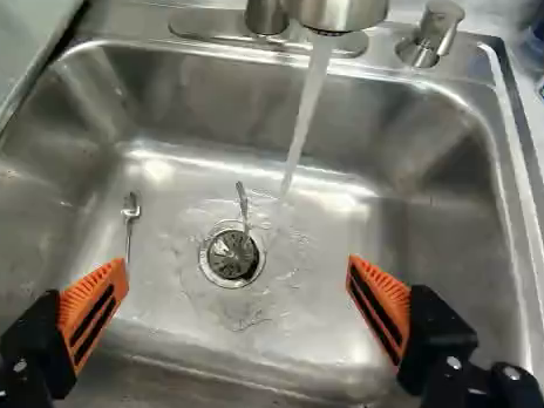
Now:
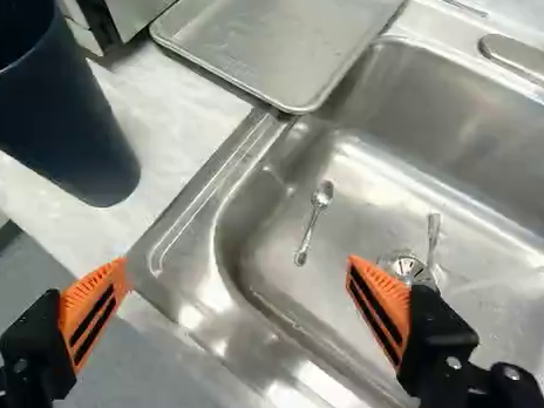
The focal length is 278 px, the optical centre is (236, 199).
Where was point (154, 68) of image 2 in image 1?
out of view
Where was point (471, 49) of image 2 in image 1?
[161, 31]
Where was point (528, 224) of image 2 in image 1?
[308, 161]
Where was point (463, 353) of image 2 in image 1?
on the gripper
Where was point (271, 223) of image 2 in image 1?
[81, 258]
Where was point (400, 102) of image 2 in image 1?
[145, 97]
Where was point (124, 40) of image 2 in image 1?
out of view
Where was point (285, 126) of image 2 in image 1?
out of view
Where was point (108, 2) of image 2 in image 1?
out of view
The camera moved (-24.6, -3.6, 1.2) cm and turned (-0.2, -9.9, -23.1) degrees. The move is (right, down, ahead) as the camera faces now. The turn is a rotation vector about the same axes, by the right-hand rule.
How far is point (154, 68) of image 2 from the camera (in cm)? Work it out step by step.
Match in image 1: out of view, so can't triangulate
Depth by eye ~ 34.7 cm
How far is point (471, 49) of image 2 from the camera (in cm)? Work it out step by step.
Match in image 1: (161, 31)
Lens distortion: too large to triangulate
Depth by eye ~ 35.6 cm
